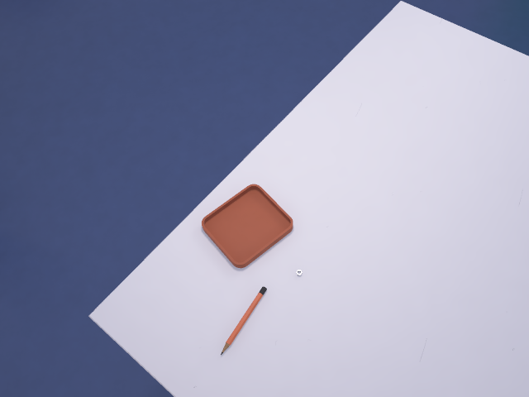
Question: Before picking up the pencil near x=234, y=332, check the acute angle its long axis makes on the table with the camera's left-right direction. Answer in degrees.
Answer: 58 deg

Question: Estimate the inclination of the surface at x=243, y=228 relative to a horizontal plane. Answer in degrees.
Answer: 0 deg

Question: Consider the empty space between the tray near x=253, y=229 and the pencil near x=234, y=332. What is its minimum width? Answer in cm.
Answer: 5 centimetres

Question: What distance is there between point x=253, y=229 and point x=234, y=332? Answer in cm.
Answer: 21 centimetres

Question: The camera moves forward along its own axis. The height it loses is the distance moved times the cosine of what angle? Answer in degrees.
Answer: 31 deg

